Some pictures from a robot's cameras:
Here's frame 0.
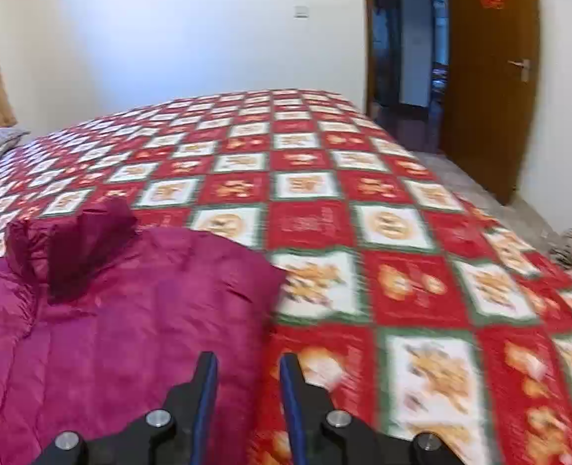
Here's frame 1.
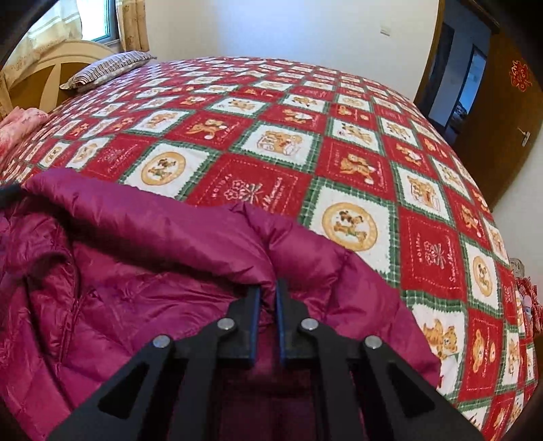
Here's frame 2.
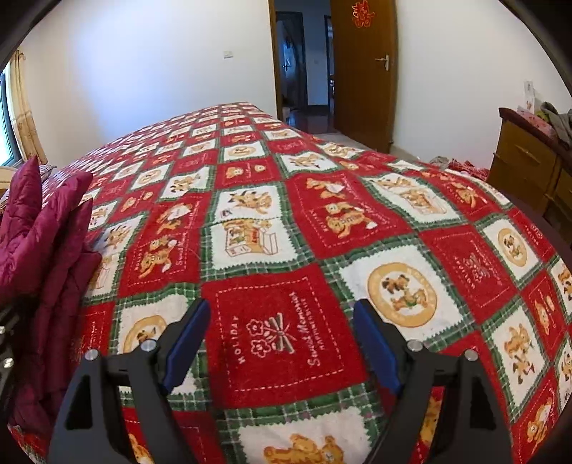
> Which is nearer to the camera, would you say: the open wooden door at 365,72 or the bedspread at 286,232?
the bedspread
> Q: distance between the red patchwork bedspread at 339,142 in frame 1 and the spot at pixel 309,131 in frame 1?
4.4 centimetres
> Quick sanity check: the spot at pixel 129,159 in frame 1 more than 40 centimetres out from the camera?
no
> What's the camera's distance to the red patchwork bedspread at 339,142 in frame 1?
24.5 centimetres
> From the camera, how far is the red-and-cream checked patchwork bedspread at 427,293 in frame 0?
24.7 centimetres
